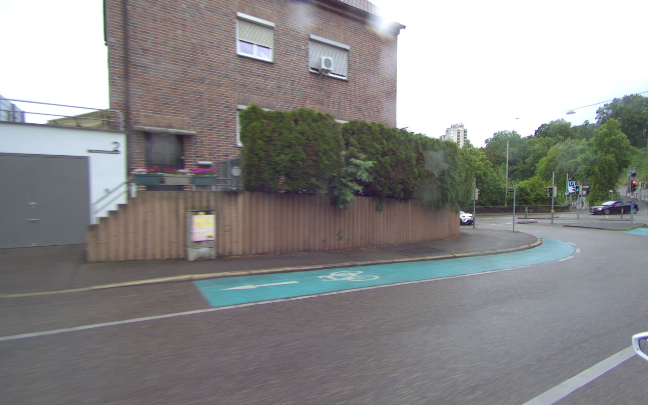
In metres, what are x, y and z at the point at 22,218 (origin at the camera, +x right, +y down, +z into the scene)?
(-7.24, 0.31, 7.93)

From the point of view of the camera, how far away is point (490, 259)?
997cm

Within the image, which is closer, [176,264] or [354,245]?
[176,264]

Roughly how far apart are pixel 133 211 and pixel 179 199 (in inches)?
37.8

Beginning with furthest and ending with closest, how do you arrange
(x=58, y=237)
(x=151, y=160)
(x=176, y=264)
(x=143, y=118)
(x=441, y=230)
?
(x=441, y=230) > (x=151, y=160) > (x=143, y=118) > (x=58, y=237) > (x=176, y=264)

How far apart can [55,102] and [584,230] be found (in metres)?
26.7

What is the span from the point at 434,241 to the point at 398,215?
7.32 feet

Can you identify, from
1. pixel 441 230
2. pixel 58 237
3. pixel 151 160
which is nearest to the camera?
pixel 58 237

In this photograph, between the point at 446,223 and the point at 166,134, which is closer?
the point at 166,134

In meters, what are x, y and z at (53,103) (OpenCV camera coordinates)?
(-6.76, -2.41, 8.21)

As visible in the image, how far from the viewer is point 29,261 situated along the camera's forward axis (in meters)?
6.74

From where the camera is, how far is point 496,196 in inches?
1824

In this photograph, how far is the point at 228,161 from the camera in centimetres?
991

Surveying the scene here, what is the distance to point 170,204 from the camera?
25.3 ft

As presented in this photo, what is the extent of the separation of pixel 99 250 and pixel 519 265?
1019 cm

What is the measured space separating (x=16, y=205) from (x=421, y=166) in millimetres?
11414

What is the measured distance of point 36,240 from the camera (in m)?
8.08

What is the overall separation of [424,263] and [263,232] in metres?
4.41

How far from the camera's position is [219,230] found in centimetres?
832

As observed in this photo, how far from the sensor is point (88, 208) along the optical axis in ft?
28.1

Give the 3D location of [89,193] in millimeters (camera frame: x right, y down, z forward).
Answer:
(-6097, -275, 8552)

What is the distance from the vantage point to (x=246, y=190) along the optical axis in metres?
8.66

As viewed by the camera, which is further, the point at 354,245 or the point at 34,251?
the point at 354,245
